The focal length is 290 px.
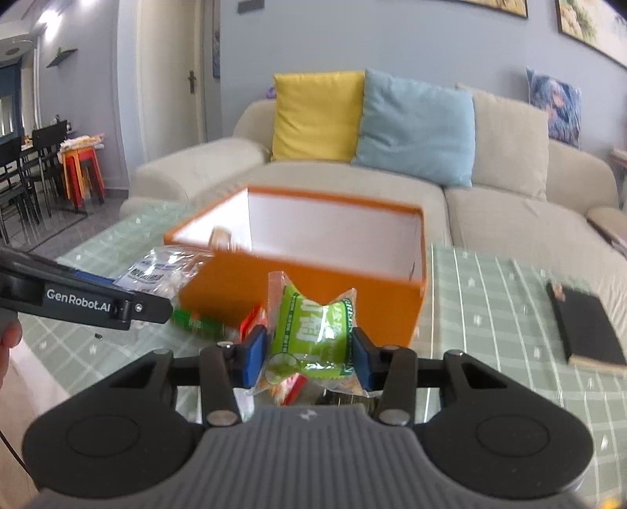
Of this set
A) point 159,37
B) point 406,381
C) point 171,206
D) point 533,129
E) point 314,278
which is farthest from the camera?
point 159,37

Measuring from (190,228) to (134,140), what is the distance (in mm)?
2182

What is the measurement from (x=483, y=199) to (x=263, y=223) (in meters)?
0.662

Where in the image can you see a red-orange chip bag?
(250, 324)

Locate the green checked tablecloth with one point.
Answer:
(489,313)

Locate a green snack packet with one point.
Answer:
(313, 328)

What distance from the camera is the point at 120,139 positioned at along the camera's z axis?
5.829 ft

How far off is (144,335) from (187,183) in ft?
2.061

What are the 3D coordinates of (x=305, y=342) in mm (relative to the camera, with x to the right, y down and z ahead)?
(-2, 33, 123)

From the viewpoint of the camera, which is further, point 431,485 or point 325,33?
point 325,33

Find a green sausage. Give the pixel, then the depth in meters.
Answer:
[196,322], 0.330 meters

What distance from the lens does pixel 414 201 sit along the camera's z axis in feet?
2.395

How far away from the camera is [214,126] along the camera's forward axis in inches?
101.00

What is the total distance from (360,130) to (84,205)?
2.305 metres

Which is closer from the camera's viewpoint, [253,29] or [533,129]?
[533,129]

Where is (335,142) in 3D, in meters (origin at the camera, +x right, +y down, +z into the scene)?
(0.096, -0.463, 1.046)

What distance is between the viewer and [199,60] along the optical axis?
222.2cm

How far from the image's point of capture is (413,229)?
0.419 metres

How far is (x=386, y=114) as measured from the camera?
90.7 centimetres

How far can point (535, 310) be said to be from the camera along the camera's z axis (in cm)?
36.2

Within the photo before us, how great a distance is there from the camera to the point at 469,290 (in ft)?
1.358

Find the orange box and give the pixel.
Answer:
[352, 290]

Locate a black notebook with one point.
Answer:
(584, 328)
